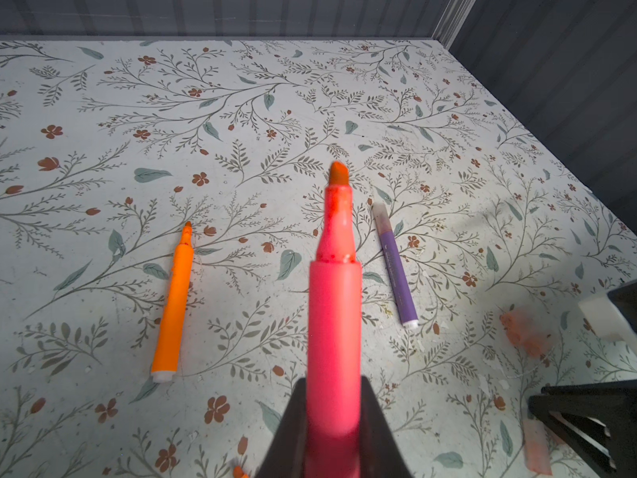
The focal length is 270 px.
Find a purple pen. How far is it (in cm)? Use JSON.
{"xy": [408, 317], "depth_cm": 25.3}
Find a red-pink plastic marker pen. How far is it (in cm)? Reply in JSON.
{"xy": [331, 455], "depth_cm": 6.9}
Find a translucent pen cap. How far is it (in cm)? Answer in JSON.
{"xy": [379, 208], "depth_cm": 31.4}
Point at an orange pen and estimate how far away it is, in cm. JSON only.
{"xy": [172, 322], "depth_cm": 19.9}
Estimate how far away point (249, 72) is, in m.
0.385
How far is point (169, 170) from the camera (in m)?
0.275
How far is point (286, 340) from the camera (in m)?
0.226
